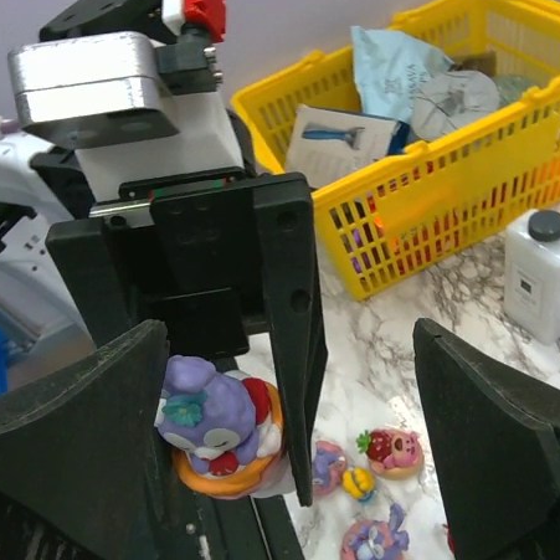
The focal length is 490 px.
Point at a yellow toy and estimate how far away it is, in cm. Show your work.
Location: (356, 479)
Opposite edges: (343, 485), (374, 485)
Size in the image = 374 - 343 = 31 px
True size ≈ 3.3 cm
Distance from the camera = focal length × true size / size in the image = 490 × 3.3 / 31 = 52.2 cm
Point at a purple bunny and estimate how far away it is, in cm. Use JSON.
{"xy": [207, 410], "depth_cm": 16.9}
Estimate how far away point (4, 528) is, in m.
0.069
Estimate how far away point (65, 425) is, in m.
0.085
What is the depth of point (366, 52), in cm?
70.6
